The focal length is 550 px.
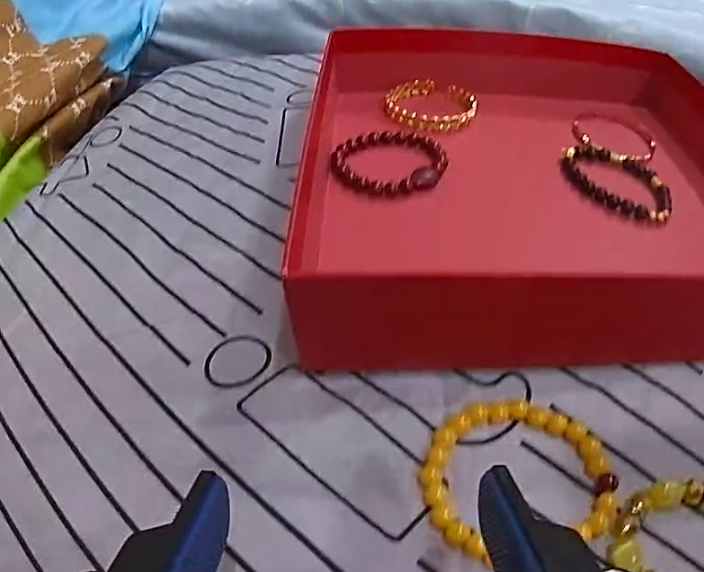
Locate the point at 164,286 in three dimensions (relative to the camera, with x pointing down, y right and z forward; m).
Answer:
(-0.001, -0.085, 0.242)

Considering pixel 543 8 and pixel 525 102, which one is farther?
pixel 543 8

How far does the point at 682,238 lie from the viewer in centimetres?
25.0

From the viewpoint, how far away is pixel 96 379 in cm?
20.4

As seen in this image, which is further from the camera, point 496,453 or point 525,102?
point 525,102

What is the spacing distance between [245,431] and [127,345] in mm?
69

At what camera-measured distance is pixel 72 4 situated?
1.437ft

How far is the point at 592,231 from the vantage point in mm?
256

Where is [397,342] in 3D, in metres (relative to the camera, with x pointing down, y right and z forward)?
(0.019, 0.016, 0.188)

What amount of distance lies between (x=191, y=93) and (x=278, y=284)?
0.23m

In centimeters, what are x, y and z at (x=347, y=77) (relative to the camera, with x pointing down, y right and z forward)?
(-14.3, -0.3, 36.0)

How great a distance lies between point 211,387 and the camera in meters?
0.20

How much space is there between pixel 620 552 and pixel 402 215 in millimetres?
180

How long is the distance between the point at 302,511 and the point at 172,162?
0.23 metres

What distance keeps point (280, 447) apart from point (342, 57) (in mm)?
269

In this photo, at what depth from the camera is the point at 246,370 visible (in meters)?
0.21

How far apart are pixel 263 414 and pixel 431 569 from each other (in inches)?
3.16

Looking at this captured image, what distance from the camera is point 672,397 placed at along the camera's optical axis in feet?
0.61

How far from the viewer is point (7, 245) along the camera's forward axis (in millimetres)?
273

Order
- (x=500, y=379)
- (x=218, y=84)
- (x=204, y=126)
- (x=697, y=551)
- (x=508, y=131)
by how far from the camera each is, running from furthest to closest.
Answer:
(x=218, y=84) > (x=204, y=126) > (x=508, y=131) > (x=500, y=379) > (x=697, y=551)

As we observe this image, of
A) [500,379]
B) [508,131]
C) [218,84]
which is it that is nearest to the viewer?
[500,379]

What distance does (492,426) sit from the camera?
0.603 feet

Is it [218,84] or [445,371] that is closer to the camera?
[445,371]
